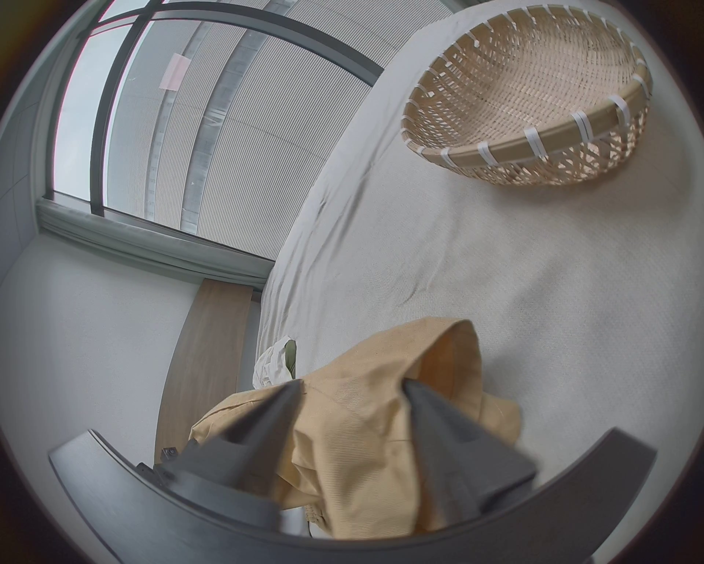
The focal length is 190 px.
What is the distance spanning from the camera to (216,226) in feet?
3.619

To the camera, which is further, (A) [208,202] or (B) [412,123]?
(A) [208,202]

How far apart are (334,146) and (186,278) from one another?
1.368 metres

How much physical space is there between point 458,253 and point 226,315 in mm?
1350

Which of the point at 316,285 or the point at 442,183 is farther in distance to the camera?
the point at 316,285

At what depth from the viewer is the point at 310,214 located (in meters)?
0.765

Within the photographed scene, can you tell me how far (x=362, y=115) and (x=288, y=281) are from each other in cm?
73.8

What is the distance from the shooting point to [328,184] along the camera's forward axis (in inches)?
26.45

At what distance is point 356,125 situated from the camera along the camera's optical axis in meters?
0.625

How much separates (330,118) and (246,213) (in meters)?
0.776

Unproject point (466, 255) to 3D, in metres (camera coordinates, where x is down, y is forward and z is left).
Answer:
(-0.026, 0.161, -0.108)

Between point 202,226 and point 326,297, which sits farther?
point 202,226

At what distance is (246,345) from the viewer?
3.624 ft

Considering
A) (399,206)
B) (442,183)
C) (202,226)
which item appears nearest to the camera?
(442,183)

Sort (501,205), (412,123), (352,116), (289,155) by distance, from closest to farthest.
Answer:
(501,205) → (412,123) → (352,116) → (289,155)

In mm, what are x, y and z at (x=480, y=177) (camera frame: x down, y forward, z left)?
(-80, 115, -97)

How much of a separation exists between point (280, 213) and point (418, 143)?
1.197 meters

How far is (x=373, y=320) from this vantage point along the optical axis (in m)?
0.259

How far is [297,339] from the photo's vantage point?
49.6cm

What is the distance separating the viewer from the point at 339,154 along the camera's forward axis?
2.279 ft

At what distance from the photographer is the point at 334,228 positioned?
0.458m

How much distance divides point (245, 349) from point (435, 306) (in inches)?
48.76

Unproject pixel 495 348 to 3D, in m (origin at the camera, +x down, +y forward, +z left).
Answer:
(0.050, 0.121, -0.111)
